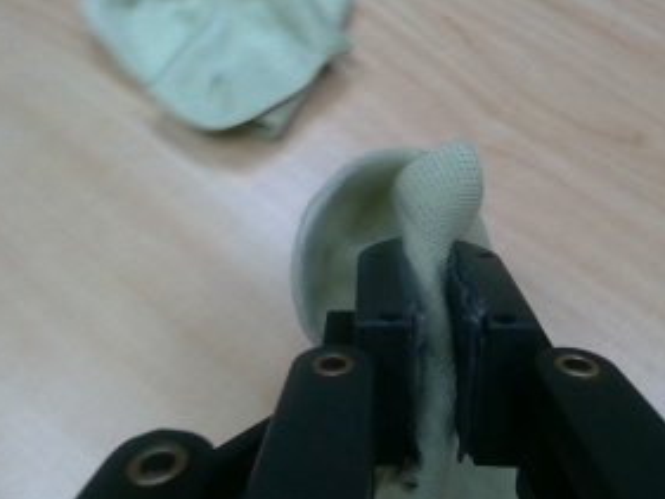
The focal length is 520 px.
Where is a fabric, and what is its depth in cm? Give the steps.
Position in the image: (226, 43)
Endpoints: (117, 57), (332, 57)
Size in pixels = 332 − 117 = 215 px
Real size ≈ 8.0 cm
Depth = focal length × real size / size in pixels = 520 × 8.0 / 215 = 19.3 cm
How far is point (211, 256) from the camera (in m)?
0.168
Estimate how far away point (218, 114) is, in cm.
17.8
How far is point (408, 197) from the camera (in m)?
0.110
